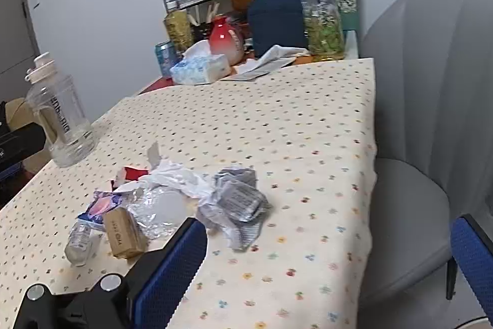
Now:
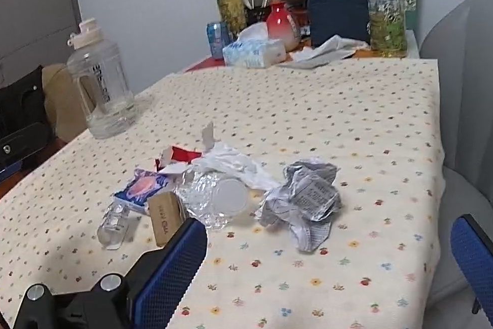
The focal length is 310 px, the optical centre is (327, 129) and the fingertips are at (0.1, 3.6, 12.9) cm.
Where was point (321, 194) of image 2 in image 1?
[245, 197]
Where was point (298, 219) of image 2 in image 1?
[226, 220]
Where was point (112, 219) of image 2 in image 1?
[76, 238]
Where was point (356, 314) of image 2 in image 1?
[282, 302]
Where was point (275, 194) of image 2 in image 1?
[207, 200]
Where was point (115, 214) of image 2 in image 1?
[78, 233]
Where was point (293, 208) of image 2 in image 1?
[220, 211]
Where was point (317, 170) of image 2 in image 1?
[238, 175]
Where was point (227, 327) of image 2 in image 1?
[175, 321]
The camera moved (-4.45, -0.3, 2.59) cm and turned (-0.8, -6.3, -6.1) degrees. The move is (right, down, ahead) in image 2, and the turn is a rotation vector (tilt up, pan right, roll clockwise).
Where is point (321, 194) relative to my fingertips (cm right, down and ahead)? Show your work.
Same point in image 1: (245, 197)
Lens distortion: too large to triangulate
Estimated depth ≈ 24.8 cm
Right of the camera = (x − centre x) × depth / focal length = (321 − 327) × 24.8 / 310 = -0.5 cm
Down from the camera = (y − centre y) × depth / focal length = (194 − 129) × 24.8 / 310 = 5.2 cm
Offset = (right, down, depth) − fingertips = (-0.5, 5.2, 24.8) − (0.1, 3.6, 12.9) = (-0.6, 1.6, 11.9) cm
Is that point where the fingertips would close? no
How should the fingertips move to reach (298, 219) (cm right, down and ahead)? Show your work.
Same point in image 1: (226, 220)
Lens distortion: too large to triangulate
Estimated depth ≈ 23.8 cm
Right of the camera ≈ -2.3 cm
Down from the camera ≈ 7.1 cm
Offset = (right, down, depth) − fingertips = (-2.3, 7.1, 23.8) − (0.1, 3.6, 12.9) = (-2.4, 3.5, 10.9) cm
Is that point where the fingertips would close? no
